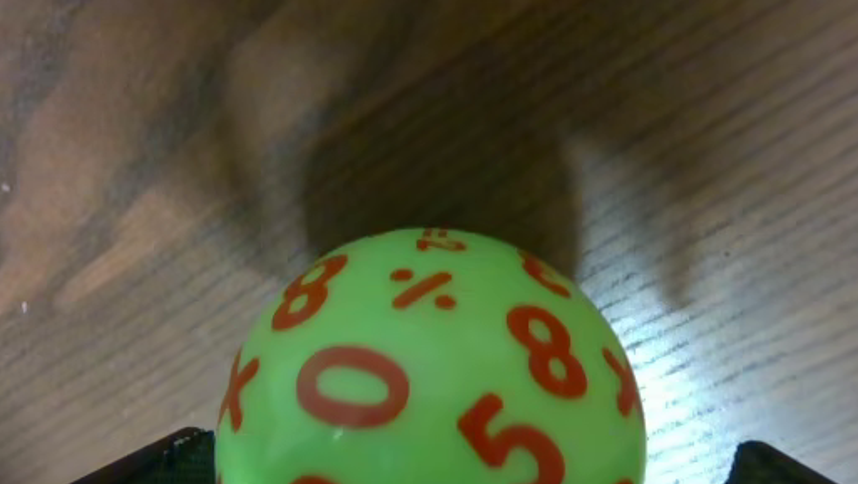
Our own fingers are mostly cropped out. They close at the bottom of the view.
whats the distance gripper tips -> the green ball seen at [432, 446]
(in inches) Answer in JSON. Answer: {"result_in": 1.5}
